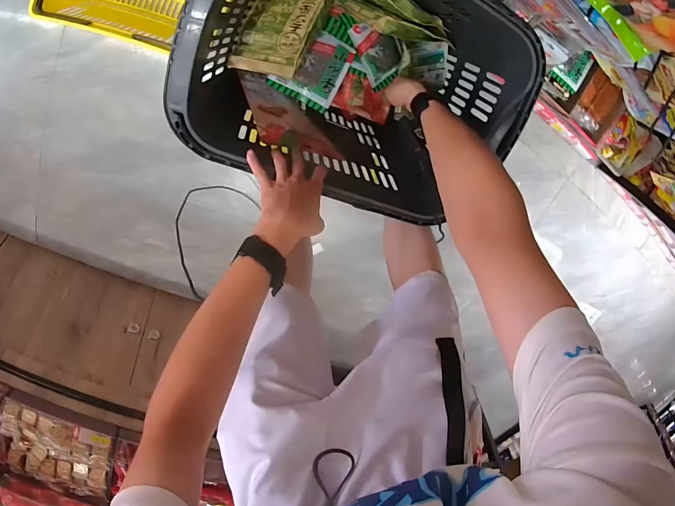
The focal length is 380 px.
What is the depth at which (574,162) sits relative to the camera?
112.7cm

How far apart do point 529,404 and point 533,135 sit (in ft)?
3.586

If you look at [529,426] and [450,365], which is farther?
[450,365]

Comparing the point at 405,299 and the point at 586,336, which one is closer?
the point at 586,336

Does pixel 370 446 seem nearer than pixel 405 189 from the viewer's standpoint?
Yes

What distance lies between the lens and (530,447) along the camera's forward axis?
8.35 inches

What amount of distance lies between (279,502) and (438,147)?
1.593 ft

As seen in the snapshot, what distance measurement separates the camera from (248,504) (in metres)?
0.409

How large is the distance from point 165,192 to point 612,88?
1276mm

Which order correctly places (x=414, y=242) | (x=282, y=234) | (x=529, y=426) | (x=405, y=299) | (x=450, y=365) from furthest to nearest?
(x=414, y=242), (x=405, y=299), (x=450, y=365), (x=282, y=234), (x=529, y=426)

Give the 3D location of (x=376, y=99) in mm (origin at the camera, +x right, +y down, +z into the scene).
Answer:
(89, -338, 793)

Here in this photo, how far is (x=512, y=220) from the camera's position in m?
0.312

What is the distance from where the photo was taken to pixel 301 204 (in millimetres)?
460

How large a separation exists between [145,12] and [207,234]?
2.006 feet

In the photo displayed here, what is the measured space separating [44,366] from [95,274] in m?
0.410

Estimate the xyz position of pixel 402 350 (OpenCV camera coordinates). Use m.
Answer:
(0.093, 0.139, 0.524)

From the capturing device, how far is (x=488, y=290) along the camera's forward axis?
29.1 cm

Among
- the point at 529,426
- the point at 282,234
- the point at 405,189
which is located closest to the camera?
the point at 529,426

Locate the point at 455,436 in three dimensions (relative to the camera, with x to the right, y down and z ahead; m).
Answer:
(0.167, 0.253, 0.467)

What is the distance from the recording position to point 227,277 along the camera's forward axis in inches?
15.16

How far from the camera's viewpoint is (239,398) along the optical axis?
46.5 cm

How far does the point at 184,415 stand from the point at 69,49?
37.53 inches

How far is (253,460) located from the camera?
427mm
